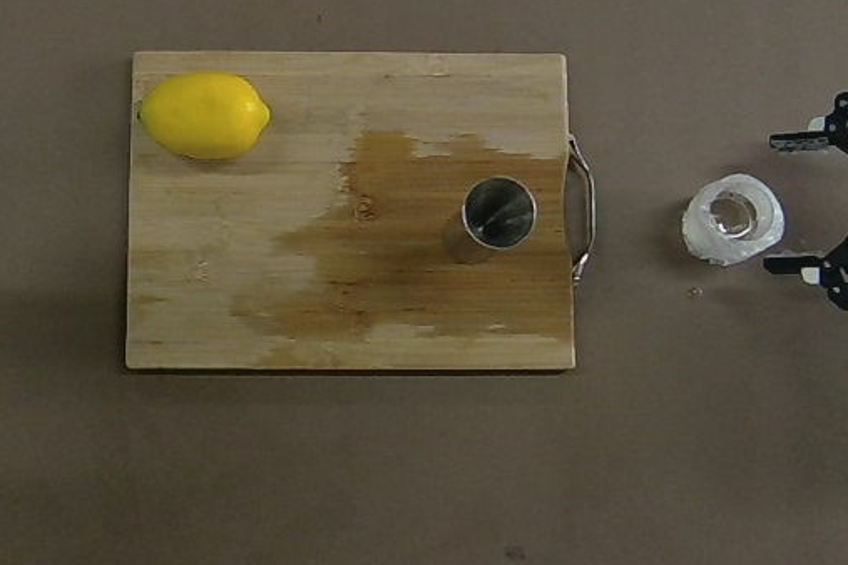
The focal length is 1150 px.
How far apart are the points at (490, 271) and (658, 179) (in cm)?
15.5
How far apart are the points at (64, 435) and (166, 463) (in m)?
0.079
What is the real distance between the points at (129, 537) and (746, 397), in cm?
47.4
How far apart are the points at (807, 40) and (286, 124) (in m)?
0.416
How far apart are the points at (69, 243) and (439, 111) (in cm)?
30.1
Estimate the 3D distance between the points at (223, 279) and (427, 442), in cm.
19.5
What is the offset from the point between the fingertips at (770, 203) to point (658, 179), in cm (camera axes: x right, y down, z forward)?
-6.7, -2.0, 5.1
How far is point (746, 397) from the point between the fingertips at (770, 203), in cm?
14.8
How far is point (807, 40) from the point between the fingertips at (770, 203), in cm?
15.3
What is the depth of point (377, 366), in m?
0.860
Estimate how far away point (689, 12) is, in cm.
90.8
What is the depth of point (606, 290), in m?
0.881
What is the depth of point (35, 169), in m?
0.886
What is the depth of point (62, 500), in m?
0.852
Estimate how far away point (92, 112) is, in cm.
89.2
